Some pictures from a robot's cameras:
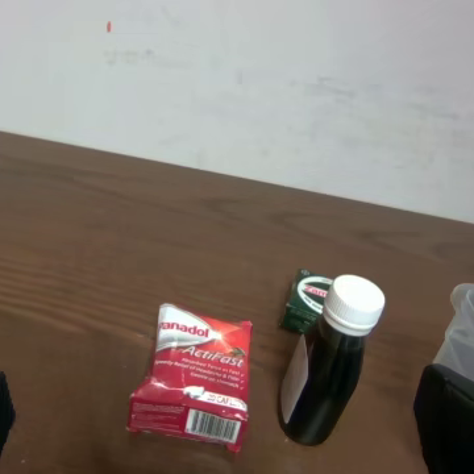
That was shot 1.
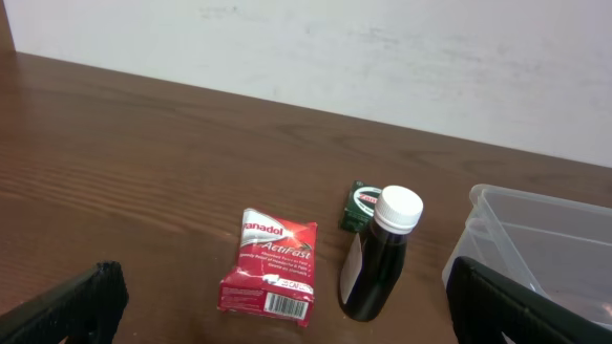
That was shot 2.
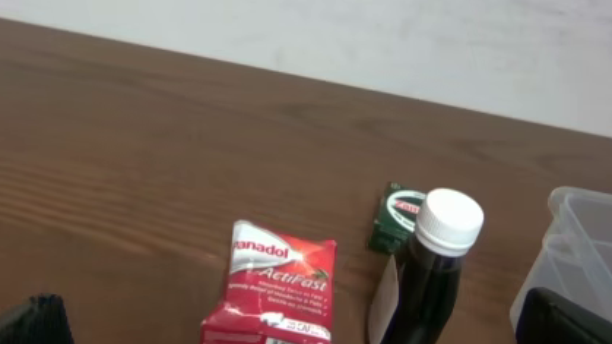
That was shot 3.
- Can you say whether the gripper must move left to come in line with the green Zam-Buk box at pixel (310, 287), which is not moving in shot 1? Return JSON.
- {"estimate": false}
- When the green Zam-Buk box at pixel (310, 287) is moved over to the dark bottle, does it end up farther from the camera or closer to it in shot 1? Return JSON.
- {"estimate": "closer"}
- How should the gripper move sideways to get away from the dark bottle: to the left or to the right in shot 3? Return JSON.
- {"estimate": "left"}
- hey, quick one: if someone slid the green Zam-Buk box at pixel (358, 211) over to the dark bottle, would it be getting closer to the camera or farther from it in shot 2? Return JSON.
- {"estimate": "closer"}
